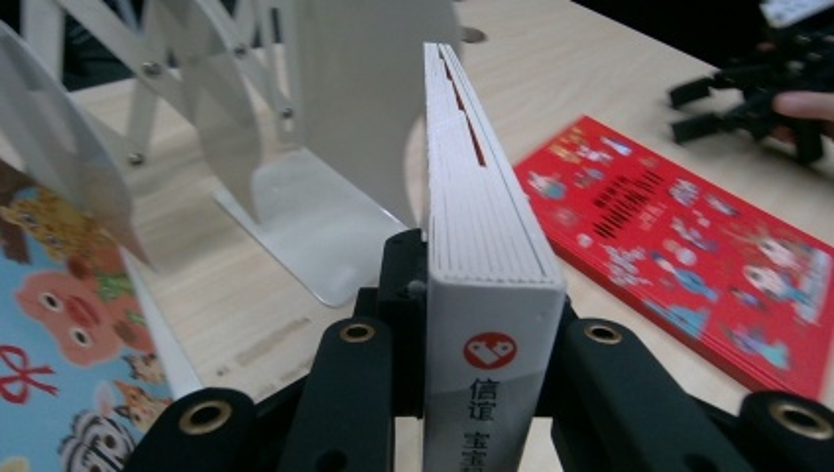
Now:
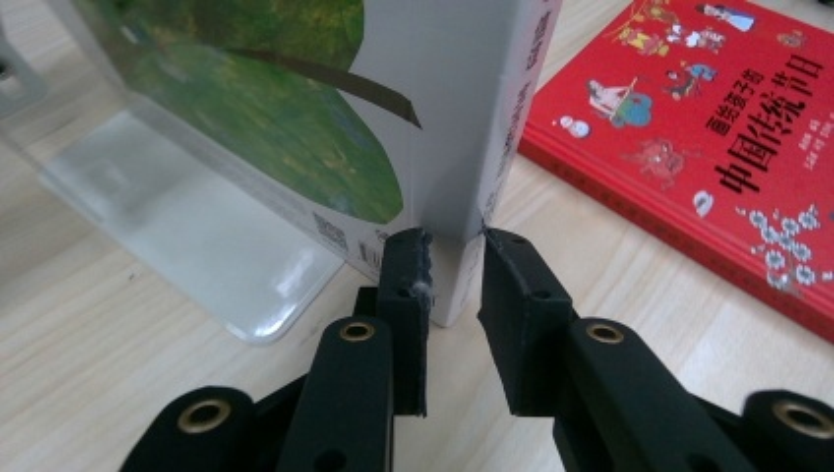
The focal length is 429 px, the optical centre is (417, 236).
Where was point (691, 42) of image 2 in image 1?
[591, 157]
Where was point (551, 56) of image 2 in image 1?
[512, 156]
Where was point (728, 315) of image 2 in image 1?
[593, 298]
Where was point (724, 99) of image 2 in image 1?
[605, 190]
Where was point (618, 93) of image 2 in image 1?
[547, 180]
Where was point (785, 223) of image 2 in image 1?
[625, 254]
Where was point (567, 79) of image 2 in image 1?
[518, 169]
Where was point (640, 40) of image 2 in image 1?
[563, 153]
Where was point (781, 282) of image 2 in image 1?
[619, 281]
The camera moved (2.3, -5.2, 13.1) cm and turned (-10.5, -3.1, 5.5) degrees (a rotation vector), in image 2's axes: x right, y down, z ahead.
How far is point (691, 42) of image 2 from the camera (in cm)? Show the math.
In image 1: (591, 157)
Lens distortion: small
Without the rotation = (591, 157) rotated by (10.5, 3.1, -5.5) degrees = (617, 50)
Parallax in x = 617 − 691 = -74 px
Pixels from centre = 617 − 417 = 200 px
Depth = (focal length × move right − pixels from centre × move ahead) ÷ parallax = (429 × 2.3 − 200 × 13.1) ÷ (-74) = (986.7 − 2620) ÷ (-74) = -1633.3 ÷ (-74) = 22.1 cm
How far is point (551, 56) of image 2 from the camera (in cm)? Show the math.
In image 1: (512, 156)
Lens distortion: small
Without the rotation = (512, 156) rotated by (10.5, 3.1, -5.5) degrees = (530, 58)
Parallax in x = 530 − 551 = -21 px
Pixels from centre = 530 − 417 = 113 px
Depth = (focal length × move right − pixels from centre × move ahead) ÷ parallax = (429 × 2.3 − 113 × 13.1) ÷ (-21) = (986.7 − 1480.3) ÷ (-21) = -493.6 ÷ (-21) = 23.5 cm
